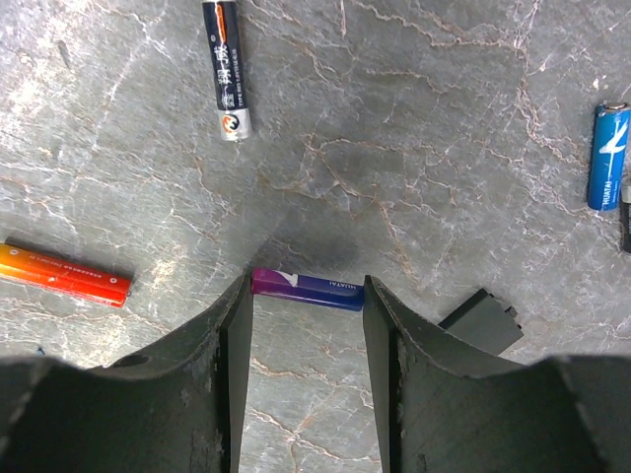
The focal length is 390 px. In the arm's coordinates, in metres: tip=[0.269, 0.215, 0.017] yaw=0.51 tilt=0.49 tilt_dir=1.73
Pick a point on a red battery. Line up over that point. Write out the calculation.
Red battery: at (32, 268)
Spot straight below the gripper: (307, 284)
Offset right in the picture ≈ -0.092 m
Offset up in the picture ≈ 0.017 m
Picture right, in the arm's axes = (cos(yaw), sin(yaw)) = (cos(0.51), sin(0.51)) = (0.873, 0.488)
Picture up, in the arm's axes = (-sin(yaw), cos(yaw)) = (-0.488, 0.873)
Move = offset right * picture right + offset up * picture up = -0.092 * (0.873, 0.488) + 0.017 * (-0.488, 0.873) = (-0.089, -0.030) m
Target = tip + move = (0.269, 0.215) + (-0.089, -0.030) = (0.180, 0.185) m
Length of the move = sqrt((-0.089)^2 + (-0.030)^2) = 0.094 m
Lined up before moving (within 0.02 m)? 0.094 >= 0.02, so no
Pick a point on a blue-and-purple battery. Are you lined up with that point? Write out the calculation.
Blue-and-purple battery: at (272, 283)
Spot straight below the gripper: (307, 284)
Offset right in the picture ≈ -0.014 m
Offset up in the picture ≈ 0.004 m
Picture right, in the arm's axes = (cos(yaw), sin(yaw)) = (cos(0.51), sin(0.51)) = (0.873, 0.488)
Picture up, in the arm's axes = (-sin(yaw), cos(yaw)) = (-0.488, 0.873)
Move = offset right * picture right + offset up * picture up = -0.014 * (0.873, 0.488) + 0.004 * (-0.488, 0.873) = (-0.014, -0.003) m
Target = tip + move = (0.269, 0.215) + (-0.014, -0.003) = (0.255, 0.212) m
Length of the move = sqrt((-0.014)^2 + (-0.003)^2) = 0.014 m
Lined up (within 0.02 m)? 0.014 < 0.02, so yes
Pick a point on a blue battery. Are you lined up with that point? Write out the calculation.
Blue battery: at (612, 117)
Spot straight below the gripper: (307, 284)
Offset right in the picture ≈ 0.115 m
Offset up in the picture ≈ 0.060 m
Picture right, in the arm's axes = (cos(yaw), sin(yaw)) = (cos(0.51), sin(0.51)) = (0.873, 0.488)
Picture up, in the arm's axes = (-sin(yaw), cos(yaw)) = (-0.488, 0.873)
Move = offset right * picture right + offset up * picture up = 0.115 * (0.873, 0.488) + 0.060 * (-0.488, 0.873) = (0.071, 0.108) m
Target = tip + move = (0.269, 0.215) + (0.071, 0.108) = (0.340, 0.323) m
Length of the move = sqrt(0.071^2 + 0.108^2) = 0.129 m
Lined up (within 0.02 m)? 0.129 >= 0.02, so no
